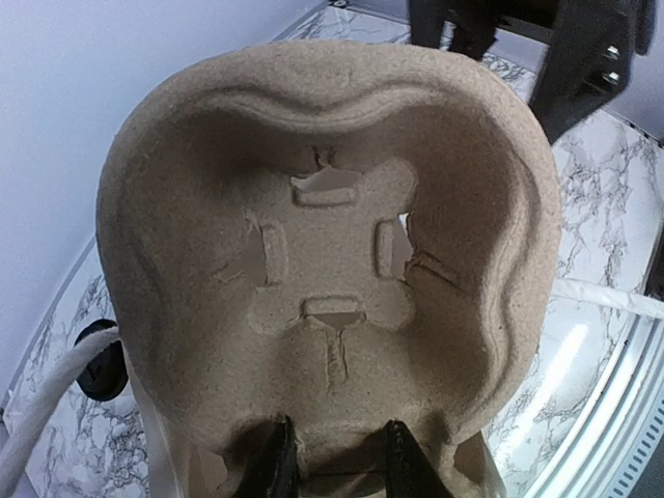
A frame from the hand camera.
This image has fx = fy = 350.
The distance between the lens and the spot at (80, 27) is 32 cm.
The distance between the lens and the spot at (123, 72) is 42 cm.
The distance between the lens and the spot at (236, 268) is 10 cm.
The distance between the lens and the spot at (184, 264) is 8 cm.
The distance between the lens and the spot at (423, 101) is 6 cm.
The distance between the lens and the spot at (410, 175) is 10 cm.
